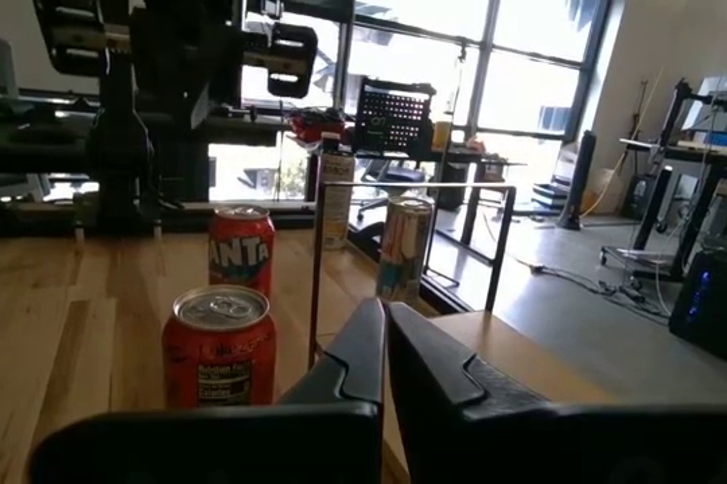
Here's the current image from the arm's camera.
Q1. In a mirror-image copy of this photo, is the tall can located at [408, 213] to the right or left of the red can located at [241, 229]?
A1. Left.

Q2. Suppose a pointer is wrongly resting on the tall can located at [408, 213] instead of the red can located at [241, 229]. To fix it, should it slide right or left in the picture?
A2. Left.

